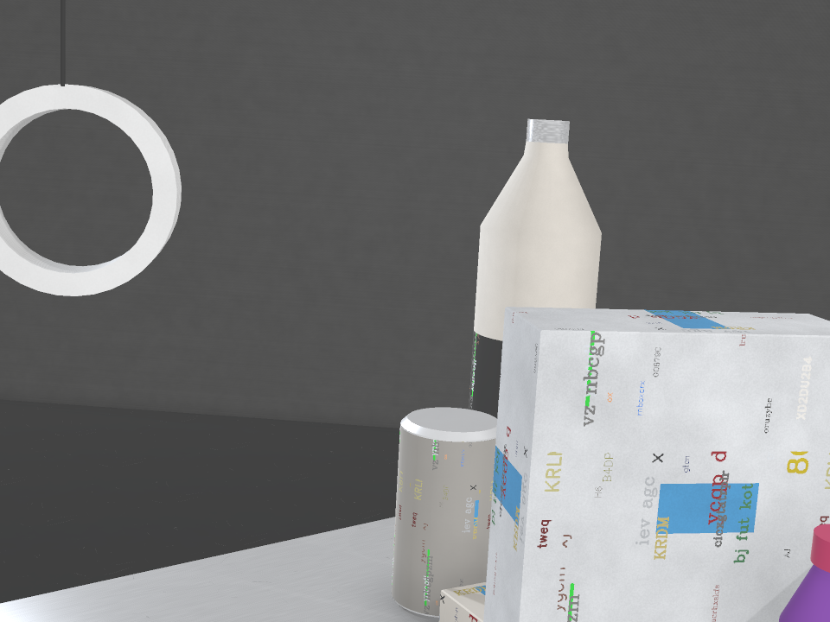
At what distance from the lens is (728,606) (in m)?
0.537

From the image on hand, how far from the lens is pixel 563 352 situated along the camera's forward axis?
49.9 centimetres

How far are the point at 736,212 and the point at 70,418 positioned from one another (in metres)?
2.253

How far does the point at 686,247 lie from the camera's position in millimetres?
3616

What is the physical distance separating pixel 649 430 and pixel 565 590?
0.084 meters

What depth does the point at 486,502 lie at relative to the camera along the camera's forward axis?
693 mm

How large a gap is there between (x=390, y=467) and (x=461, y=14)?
143.2cm

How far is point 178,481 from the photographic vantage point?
123.24 inches

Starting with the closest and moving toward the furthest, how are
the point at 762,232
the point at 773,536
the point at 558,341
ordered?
the point at 558,341 < the point at 773,536 < the point at 762,232

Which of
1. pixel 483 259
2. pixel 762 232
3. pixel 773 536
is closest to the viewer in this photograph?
pixel 773 536

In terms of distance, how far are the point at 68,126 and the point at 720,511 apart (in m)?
3.488

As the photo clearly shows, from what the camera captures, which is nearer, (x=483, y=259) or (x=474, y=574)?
(x=474, y=574)

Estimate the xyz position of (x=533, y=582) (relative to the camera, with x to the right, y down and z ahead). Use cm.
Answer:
(5.4, 12.5, 51.6)

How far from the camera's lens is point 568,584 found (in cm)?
52.0

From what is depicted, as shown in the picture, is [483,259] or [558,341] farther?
[483,259]

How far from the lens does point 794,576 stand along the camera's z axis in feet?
1.774

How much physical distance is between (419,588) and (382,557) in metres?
0.103

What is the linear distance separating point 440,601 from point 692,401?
0.242m

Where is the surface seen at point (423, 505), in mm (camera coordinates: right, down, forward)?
(5, 119, 689)

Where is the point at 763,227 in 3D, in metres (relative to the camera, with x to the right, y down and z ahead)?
(1.111, -0.266, 3.588)

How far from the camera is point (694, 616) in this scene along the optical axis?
0.535 m

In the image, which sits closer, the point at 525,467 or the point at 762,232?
the point at 525,467

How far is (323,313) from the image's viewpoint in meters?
3.738
